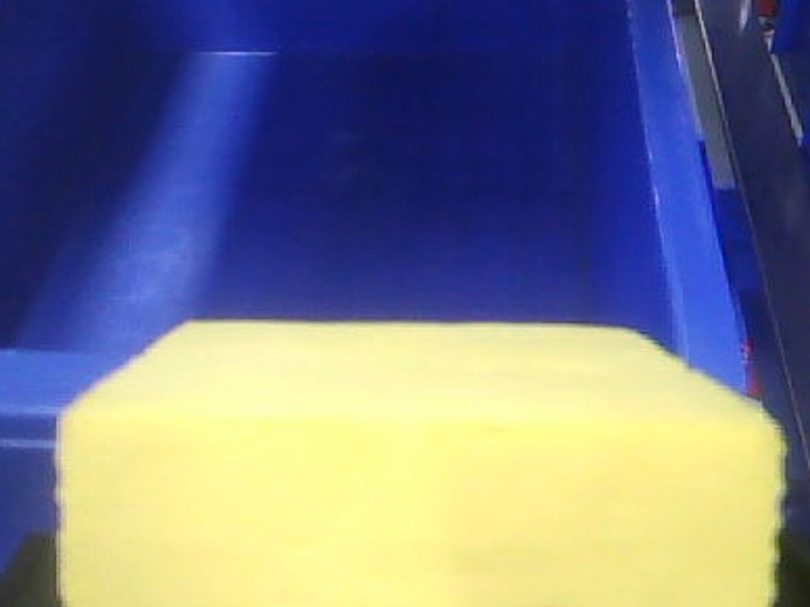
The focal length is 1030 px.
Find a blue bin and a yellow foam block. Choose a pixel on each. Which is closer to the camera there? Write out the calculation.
Blue bin: pixel (145, 92), depth ≈ 66.8 cm
Yellow foam block: pixel (418, 589), depth ≈ 7.5 cm
Depths: 7.5 < 66.8
Closer: yellow foam block
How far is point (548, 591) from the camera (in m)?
0.076
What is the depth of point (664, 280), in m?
0.294
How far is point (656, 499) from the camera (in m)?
0.074
